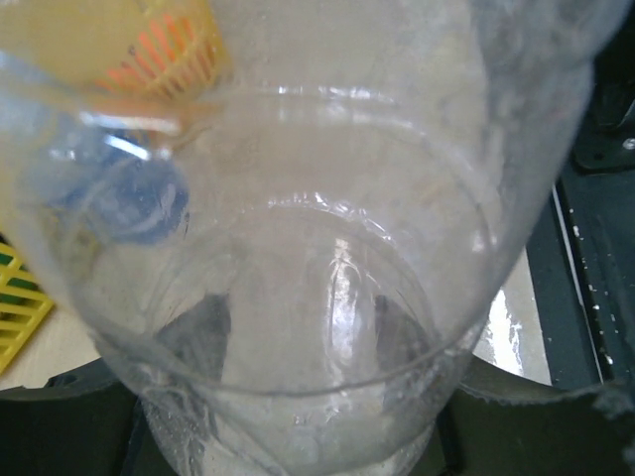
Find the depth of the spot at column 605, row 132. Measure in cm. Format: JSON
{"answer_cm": 29.6}
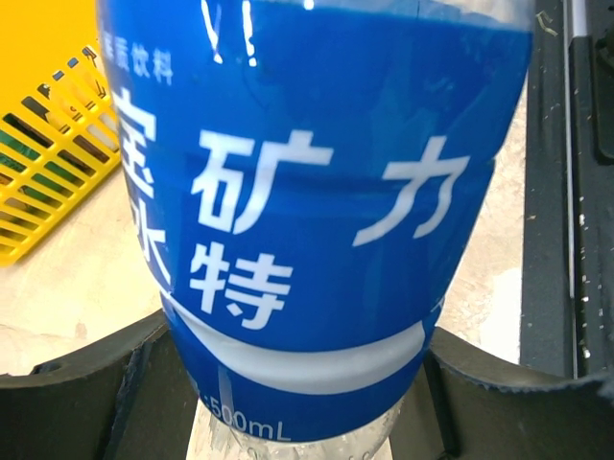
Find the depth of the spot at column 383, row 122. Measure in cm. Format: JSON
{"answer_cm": 4.6}
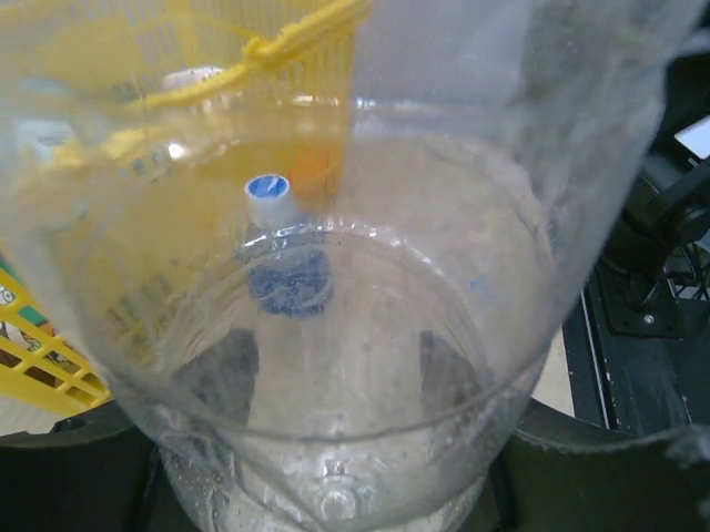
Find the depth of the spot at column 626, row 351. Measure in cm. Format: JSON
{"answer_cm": 41.8}
